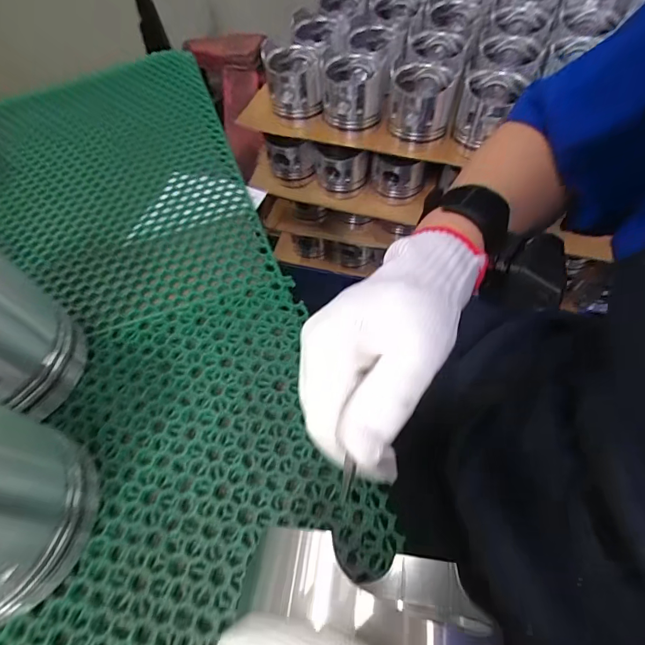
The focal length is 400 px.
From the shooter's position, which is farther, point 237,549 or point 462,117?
point 462,117

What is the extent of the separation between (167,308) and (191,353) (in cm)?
4.8

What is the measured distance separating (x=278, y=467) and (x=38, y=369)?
0.18m

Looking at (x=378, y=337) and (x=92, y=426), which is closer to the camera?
(x=378, y=337)

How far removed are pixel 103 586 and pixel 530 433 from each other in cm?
31.9

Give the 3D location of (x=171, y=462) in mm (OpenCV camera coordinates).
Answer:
(-95, 88, 250)

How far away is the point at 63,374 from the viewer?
0.967 ft

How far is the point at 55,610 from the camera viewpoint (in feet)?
0.69

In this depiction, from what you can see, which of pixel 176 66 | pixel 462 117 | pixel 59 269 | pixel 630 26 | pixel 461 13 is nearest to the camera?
pixel 630 26

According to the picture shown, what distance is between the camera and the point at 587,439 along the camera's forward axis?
0.28 metres

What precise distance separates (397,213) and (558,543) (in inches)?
23.80

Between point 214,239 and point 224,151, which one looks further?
point 224,151

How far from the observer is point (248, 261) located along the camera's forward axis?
0.34 meters

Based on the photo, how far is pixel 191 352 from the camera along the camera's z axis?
0.946 ft

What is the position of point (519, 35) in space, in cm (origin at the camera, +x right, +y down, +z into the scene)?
(33.4, -48.6, 67.5)

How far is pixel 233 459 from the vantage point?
0.819 feet

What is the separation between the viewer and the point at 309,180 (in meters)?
0.77

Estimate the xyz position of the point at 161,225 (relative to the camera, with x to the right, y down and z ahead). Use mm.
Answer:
(-146, -88, 362)

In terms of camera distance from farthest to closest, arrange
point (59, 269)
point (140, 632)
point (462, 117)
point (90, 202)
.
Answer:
point (462, 117) > point (90, 202) > point (59, 269) > point (140, 632)

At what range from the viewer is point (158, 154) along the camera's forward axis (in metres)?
0.42

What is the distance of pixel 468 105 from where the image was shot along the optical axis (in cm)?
59.3

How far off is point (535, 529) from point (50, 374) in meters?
0.38

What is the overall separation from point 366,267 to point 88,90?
63.3cm
